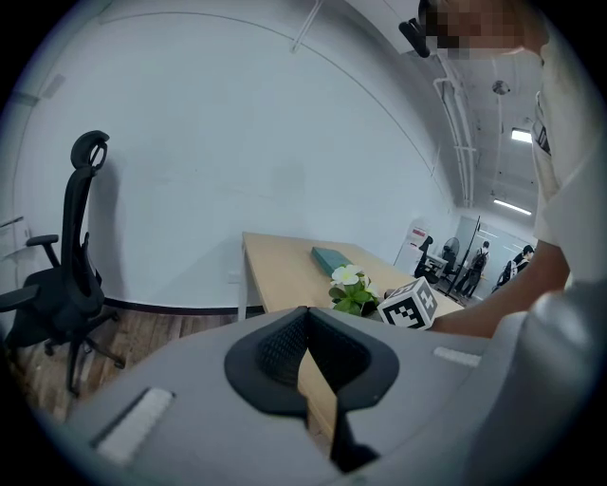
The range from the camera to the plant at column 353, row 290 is 26 centimeters.
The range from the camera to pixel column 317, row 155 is 87 centimeters.
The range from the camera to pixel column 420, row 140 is 134 centimeters.
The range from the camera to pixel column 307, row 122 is 75 centimeters.
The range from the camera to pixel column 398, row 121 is 107 centimeters.
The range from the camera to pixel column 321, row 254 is 68 centimeters.
